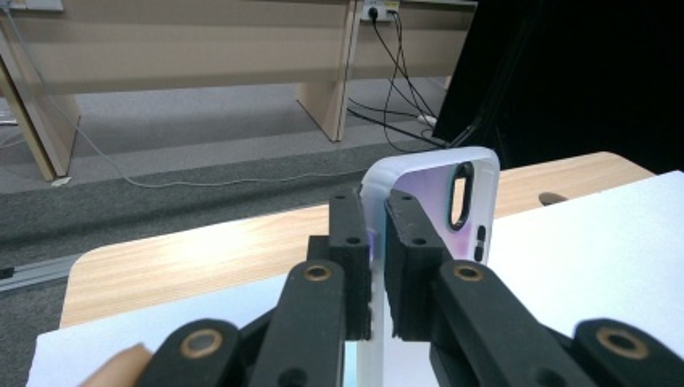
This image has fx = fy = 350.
the spot at (x=508, y=118) distance from lens: 140cm
the teal-and-white plastic phone case at (x=439, y=200) range from camera: 16cm
the spot at (x=620, y=260) minus the spot at (x=592, y=307) depth: 5cm
estimated depth of the spot at (x=550, y=274): 33cm
distance camera to the spot at (x=247, y=255): 34cm
d_depth(the spot at (x=442, y=55), the spot at (x=592, y=134)): 56cm
